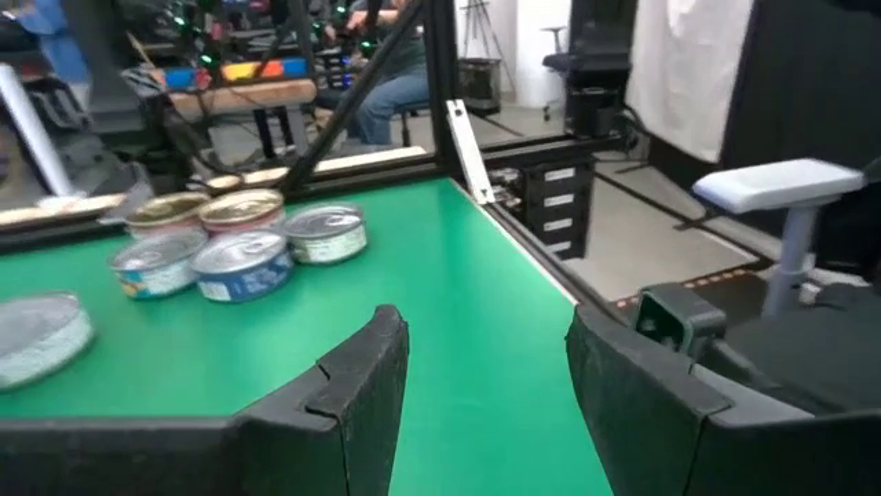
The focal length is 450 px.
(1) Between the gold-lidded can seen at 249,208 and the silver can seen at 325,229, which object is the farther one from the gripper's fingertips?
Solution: gold-lidded can
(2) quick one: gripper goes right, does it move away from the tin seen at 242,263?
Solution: yes
